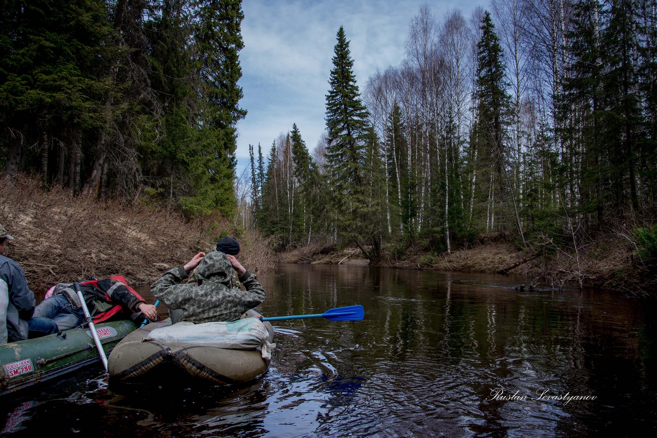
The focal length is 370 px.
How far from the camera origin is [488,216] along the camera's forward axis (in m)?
22.6

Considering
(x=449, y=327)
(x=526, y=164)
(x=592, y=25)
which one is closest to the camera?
(x=449, y=327)

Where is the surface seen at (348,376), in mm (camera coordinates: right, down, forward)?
(227, 1792, 4188)

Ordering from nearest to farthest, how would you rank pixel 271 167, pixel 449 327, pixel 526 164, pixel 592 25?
pixel 449 327 → pixel 592 25 → pixel 526 164 → pixel 271 167

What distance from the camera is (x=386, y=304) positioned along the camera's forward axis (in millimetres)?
9203

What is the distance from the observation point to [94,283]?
517 cm

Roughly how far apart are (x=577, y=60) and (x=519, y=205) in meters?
7.22

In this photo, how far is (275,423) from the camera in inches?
121

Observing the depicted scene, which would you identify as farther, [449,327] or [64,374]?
[449,327]

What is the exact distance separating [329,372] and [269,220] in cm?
3726

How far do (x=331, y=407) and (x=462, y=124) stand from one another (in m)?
23.2

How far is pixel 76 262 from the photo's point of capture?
9164 millimetres

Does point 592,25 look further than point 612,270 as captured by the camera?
Yes

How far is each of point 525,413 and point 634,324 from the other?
4856mm

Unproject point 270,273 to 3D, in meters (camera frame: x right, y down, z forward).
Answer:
(-3.09, 2.88, 19.50)

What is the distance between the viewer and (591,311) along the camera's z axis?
7637mm

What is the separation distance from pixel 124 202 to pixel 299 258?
71.4 ft

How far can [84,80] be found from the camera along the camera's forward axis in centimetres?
1069

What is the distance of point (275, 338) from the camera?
598 cm

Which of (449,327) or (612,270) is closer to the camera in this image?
(449,327)

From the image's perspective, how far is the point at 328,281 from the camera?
601 inches

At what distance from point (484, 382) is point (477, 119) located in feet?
71.4

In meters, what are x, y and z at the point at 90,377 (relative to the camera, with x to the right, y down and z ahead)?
(-2.65, 1.76, 4.10)
